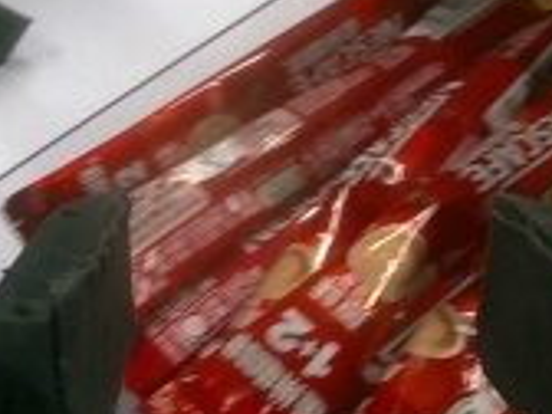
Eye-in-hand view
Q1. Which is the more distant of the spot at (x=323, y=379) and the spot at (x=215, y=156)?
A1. the spot at (x=215, y=156)

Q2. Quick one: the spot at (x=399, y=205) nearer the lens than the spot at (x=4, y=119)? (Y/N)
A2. Y

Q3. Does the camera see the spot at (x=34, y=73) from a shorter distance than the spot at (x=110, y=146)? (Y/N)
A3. N

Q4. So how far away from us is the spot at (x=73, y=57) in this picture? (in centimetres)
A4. 29.2cm

